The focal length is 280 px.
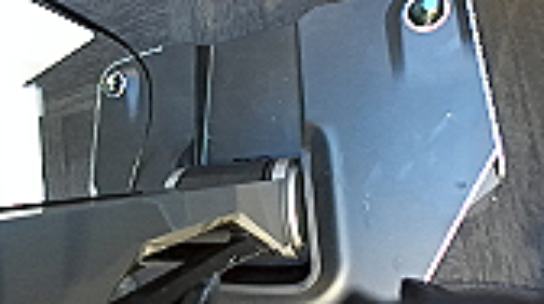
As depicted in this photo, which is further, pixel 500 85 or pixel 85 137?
pixel 85 137

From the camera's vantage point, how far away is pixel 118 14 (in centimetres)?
95.2

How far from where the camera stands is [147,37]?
2.978 feet

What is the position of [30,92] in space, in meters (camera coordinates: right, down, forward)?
(-0.825, -0.221, 0.991)

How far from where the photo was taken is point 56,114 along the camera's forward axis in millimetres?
979

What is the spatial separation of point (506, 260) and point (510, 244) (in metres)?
0.034

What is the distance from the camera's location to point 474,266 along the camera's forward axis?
585 millimetres

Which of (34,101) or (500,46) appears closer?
(500,46)

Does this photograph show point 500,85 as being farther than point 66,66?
No

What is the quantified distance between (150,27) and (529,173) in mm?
1056

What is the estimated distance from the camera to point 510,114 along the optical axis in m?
0.571

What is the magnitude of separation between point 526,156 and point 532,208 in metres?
0.103

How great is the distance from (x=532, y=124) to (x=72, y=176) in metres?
1.236

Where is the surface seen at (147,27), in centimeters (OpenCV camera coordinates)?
(-37.8, -41.1, 90.9)

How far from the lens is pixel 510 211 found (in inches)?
22.29

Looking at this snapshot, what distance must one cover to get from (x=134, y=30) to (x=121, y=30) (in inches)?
2.10

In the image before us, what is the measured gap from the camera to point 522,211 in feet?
1.836

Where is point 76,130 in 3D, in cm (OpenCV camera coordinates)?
(-63.2, -7.9, 94.4)

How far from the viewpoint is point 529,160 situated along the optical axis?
55.7 cm

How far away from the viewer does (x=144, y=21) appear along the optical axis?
3.001 feet

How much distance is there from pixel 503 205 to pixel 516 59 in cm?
29.9
